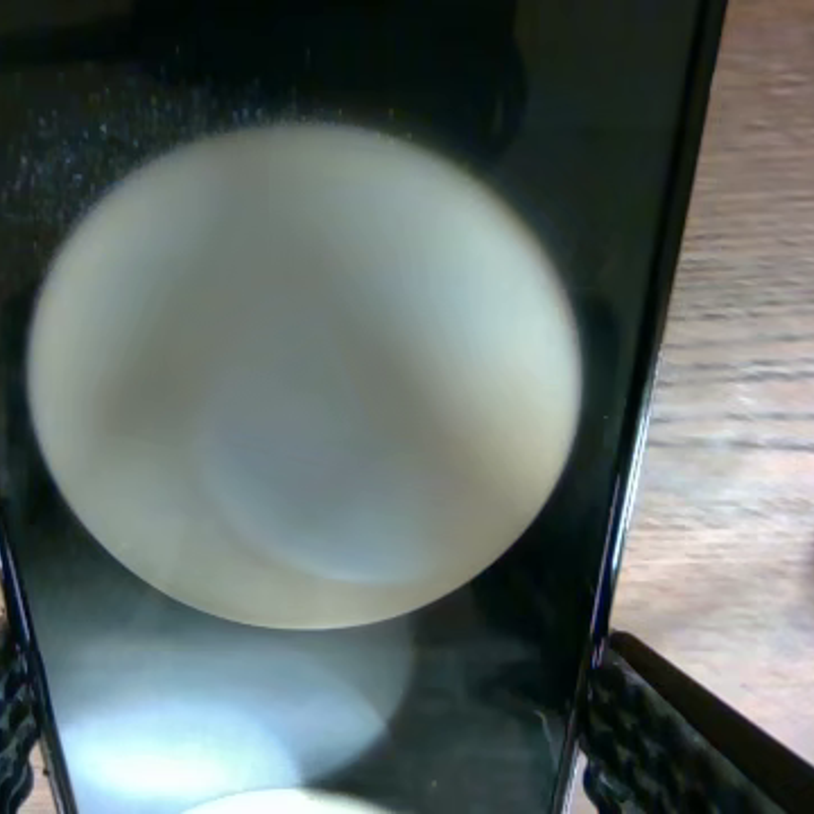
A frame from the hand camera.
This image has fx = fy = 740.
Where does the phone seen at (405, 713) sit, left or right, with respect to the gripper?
right
